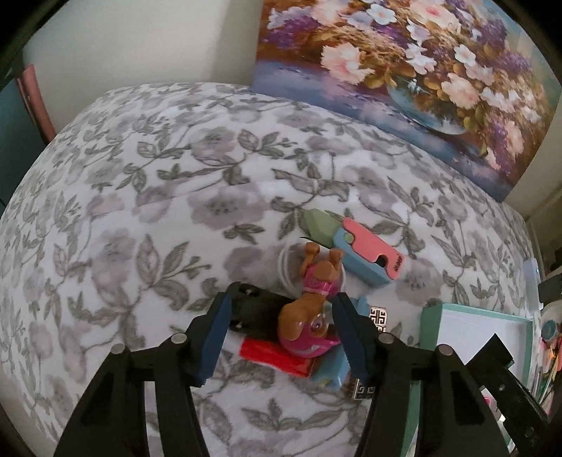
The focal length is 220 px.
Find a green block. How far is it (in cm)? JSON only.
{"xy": [320, 225], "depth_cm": 19.3}
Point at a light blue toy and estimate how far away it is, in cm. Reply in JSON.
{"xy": [334, 373], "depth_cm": 11.5}
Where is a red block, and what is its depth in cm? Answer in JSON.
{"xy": [278, 355], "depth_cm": 13.1}
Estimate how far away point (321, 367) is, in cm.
12.0
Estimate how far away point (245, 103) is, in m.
0.304
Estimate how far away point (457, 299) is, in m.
0.184
